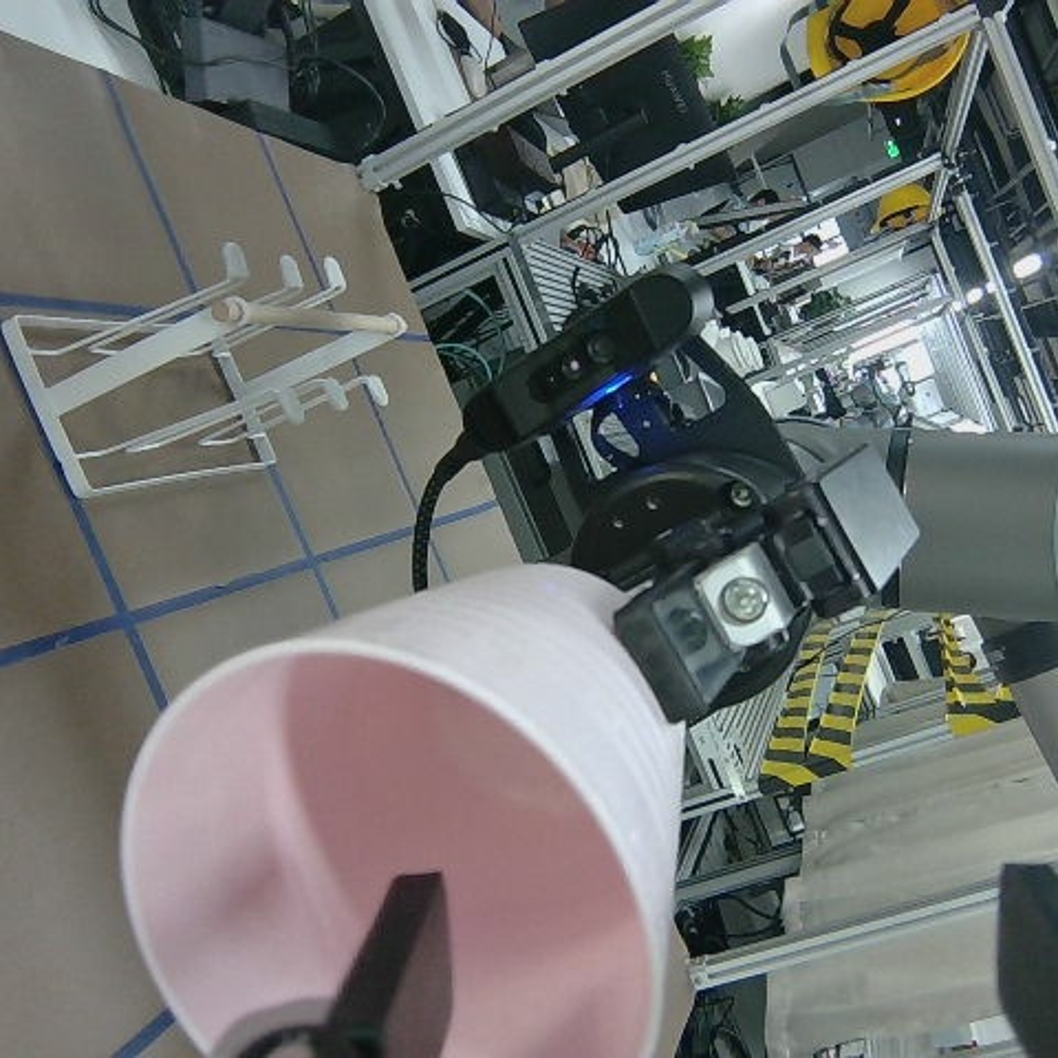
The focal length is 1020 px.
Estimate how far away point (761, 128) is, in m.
1.757
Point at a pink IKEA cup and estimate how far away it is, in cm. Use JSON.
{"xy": [470, 732], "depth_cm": 21.1}
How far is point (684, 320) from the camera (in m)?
0.303
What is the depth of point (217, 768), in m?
0.166
